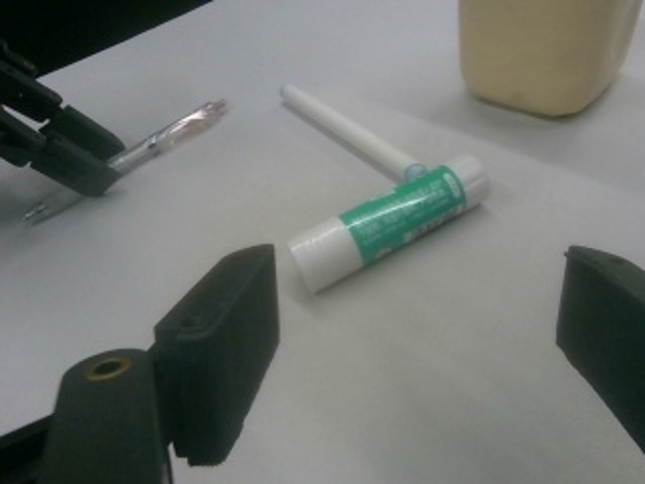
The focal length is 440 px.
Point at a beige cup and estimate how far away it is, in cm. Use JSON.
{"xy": [543, 47], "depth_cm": 22.5}
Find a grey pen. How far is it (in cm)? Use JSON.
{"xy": [202, 117], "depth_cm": 31.4}
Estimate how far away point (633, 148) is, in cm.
23.3
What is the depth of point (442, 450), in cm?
14.6
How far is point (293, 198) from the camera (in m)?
0.25
